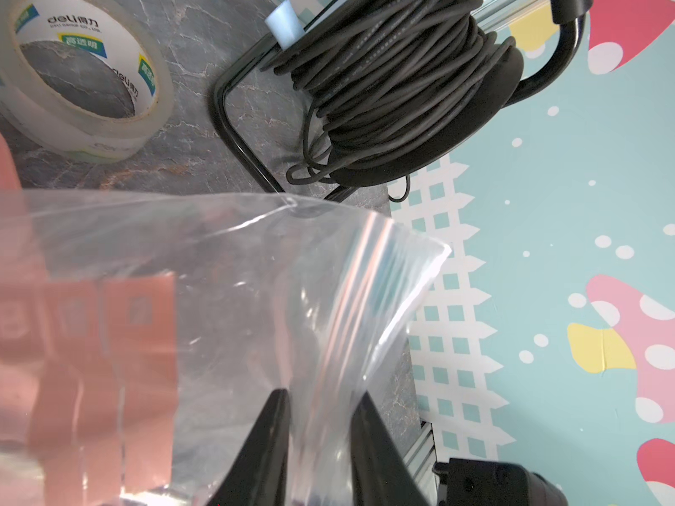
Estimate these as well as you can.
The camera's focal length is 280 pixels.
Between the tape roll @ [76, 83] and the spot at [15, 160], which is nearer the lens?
The spot at [15, 160]
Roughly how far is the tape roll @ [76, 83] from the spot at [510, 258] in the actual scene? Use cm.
Approx. 62.8 centimeters
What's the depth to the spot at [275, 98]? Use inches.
Approx. 15.0 inches
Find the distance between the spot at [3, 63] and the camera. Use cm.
Approx. 14.1 centimeters
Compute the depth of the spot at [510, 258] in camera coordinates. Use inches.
Approx. 21.2 inches
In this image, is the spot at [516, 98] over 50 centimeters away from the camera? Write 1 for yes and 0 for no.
0
